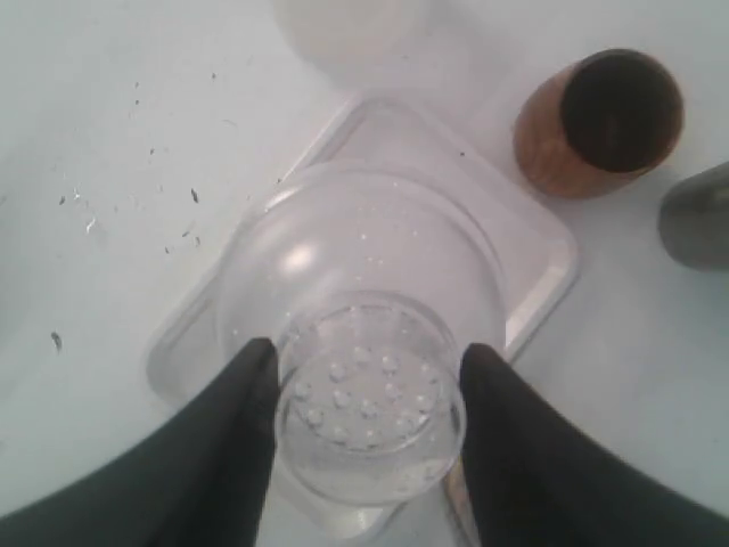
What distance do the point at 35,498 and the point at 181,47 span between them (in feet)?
0.914

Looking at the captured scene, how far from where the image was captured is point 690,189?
330 mm

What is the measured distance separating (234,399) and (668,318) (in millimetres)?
336

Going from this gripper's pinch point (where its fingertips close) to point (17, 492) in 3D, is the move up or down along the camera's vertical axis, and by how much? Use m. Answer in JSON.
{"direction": "down", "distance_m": 0.107}

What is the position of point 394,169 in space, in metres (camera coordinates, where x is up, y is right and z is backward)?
(0.048, 0.019, -0.340)

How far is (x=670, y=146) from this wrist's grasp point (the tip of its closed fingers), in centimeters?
23.6

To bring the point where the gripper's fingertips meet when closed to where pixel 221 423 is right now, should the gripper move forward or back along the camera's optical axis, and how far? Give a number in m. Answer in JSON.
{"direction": "back", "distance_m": 0.037}

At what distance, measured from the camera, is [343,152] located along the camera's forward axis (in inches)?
13.60

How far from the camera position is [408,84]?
35.0cm

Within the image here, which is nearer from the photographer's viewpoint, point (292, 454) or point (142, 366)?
point (292, 454)

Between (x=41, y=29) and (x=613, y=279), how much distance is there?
0.381 metres

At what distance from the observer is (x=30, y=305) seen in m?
0.332

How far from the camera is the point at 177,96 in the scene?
0.343m

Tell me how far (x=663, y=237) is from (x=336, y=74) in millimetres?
226

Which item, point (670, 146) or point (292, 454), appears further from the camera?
point (670, 146)

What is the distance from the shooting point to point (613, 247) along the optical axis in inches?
13.89

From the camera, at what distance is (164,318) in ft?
1.099

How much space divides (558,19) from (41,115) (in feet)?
1.058

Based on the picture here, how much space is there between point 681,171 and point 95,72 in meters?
0.367

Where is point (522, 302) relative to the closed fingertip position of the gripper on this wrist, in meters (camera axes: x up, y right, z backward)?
(0.001, 0.097, -0.227)

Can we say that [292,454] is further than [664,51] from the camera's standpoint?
No

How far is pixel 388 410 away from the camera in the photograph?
0.293 ft

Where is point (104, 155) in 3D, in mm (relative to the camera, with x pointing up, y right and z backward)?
(56, -155, -339)

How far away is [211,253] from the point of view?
338 millimetres

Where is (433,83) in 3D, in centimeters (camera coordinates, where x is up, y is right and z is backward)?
(10.3, 4.4, -35.1)
